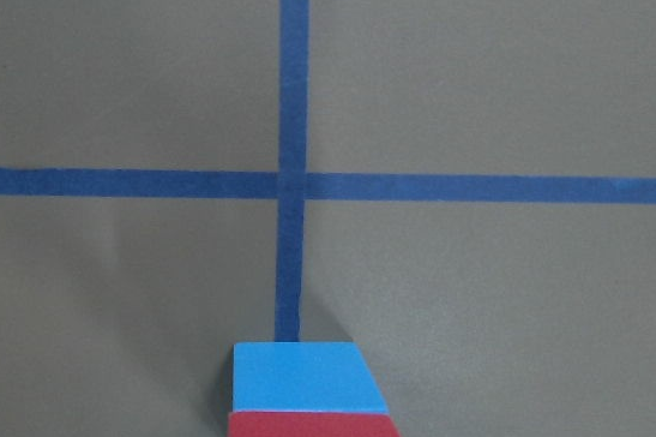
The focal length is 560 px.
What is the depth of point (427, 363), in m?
0.23
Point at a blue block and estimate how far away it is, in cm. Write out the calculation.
Position in the image: (300, 376)
Edge pixels: (234, 376), (372, 378)
Size in the image = sqrt((372 - 234)^2 + (378 - 376)^2) = 138 px
Physical size ≈ 4.7 cm
Depth = focal length * physical size / size in the image = 560 * 4.7 / 138 = 19.1 cm
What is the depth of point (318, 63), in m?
0.20
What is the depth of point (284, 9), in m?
0.19
